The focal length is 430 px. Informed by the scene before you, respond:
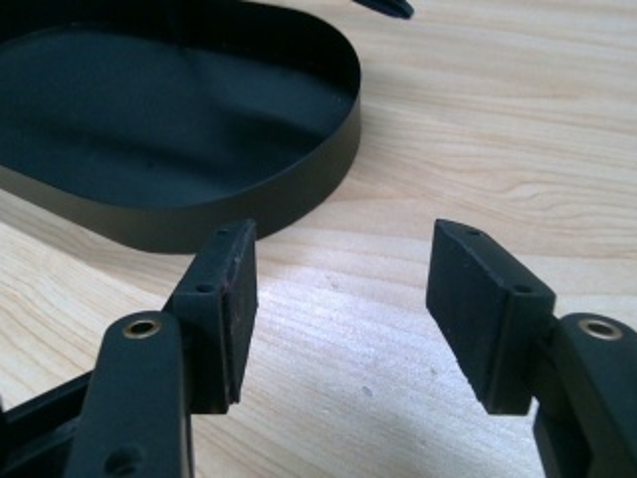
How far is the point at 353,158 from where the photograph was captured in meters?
0.201

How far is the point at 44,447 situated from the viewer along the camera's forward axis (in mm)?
60

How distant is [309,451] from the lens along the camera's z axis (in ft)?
0.424

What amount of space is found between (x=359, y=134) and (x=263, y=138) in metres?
0.049

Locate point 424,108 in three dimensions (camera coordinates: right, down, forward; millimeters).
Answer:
(55, -67, 224)

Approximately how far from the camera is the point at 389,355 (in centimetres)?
14.6

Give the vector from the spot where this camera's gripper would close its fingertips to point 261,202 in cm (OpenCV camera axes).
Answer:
(-2.7, -2.2, 5.1)

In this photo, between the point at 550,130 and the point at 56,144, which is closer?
the point at 550,130

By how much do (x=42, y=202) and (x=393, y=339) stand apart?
0.164 m

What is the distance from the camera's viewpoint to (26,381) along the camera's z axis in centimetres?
15.0

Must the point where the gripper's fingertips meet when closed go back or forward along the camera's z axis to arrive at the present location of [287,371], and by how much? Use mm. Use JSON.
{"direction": "forward", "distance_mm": 32}

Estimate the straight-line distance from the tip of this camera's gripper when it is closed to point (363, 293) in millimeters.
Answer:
51

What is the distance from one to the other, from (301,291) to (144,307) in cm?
6.1

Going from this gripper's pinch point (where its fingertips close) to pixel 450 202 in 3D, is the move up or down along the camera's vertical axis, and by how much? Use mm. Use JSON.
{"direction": "up", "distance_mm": 24}

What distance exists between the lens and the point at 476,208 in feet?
0.596

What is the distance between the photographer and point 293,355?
5.84 inches

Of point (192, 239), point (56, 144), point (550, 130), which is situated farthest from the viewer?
point (56, 144)

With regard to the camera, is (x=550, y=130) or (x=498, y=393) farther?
(x=550, y=130)

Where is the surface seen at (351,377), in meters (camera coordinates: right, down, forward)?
(0.011, 0.045, 0.142)

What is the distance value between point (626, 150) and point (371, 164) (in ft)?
0.371

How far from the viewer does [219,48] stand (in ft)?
0.899

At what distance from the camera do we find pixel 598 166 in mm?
191

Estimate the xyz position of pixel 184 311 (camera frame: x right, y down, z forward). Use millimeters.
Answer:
(-23, 12, 73)

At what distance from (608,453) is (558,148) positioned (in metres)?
0.178

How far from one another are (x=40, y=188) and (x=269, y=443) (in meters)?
0.138

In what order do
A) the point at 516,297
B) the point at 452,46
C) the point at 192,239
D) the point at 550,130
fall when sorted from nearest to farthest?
the point at 516,297 → the point at 192,239 → the point at 550,130 → the point at 452,46

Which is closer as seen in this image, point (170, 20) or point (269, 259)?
point (269, 259)
